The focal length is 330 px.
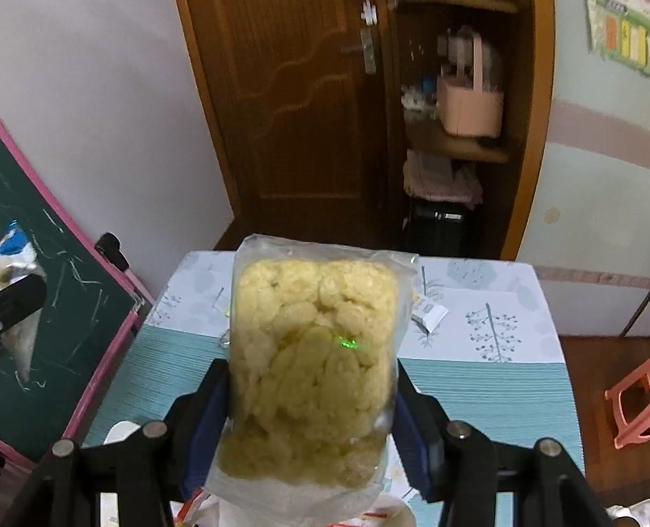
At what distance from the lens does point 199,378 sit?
1.321 feet

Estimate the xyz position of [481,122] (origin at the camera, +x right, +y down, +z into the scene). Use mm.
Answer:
(446, -401, 795)

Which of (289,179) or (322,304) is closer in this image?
(322,304)

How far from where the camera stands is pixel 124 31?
2.597 feet

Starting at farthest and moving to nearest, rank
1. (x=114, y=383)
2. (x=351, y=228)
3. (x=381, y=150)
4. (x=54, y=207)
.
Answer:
(x=351, y=228) > (x=381, y=150) > (x=54, y=207) > (x=114, y=383)

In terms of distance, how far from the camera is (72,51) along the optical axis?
24.18 inches

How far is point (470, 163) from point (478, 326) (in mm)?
962

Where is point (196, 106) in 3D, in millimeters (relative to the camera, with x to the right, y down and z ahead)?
(-585, -743, 1321)

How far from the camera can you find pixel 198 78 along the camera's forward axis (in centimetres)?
127.5

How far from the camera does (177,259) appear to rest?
4.353 feet

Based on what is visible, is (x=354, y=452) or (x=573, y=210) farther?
(x=573, y=210)

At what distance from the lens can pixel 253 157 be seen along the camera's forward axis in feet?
5.123

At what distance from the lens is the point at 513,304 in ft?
1.455

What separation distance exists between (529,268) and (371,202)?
1.173 metres

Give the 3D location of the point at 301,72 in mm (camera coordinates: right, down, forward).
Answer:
(-90, -819, 1230)

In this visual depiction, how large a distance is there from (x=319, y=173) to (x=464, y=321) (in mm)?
1266

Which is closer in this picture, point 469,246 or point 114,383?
point 114,383

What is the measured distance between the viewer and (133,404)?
373 mm

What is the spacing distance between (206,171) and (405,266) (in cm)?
155.7

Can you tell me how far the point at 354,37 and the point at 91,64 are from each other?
975 mm

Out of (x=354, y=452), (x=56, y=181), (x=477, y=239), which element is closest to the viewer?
(x=354, y=452)

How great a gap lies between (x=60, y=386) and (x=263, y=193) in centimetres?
139.2

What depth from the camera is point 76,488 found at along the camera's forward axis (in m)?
0.045
